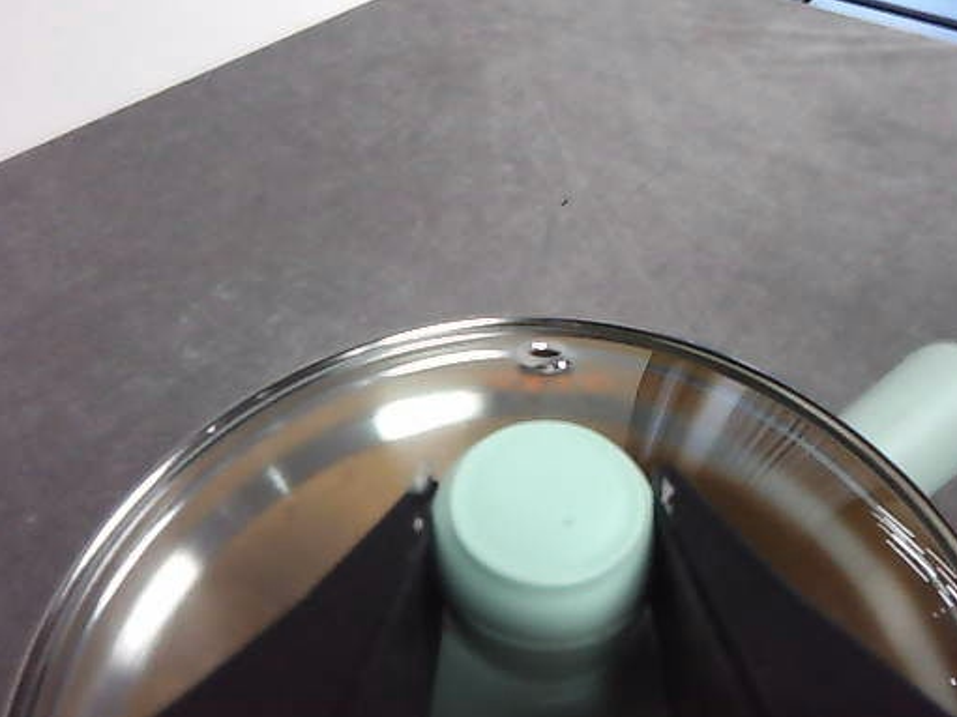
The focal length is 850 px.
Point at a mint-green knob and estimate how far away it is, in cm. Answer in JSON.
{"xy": [542, 515], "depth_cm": 11.3}
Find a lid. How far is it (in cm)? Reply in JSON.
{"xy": [255, 510], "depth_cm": 16.8}
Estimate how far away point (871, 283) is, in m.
0.453
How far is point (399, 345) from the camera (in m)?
0.191
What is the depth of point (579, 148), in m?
0.548
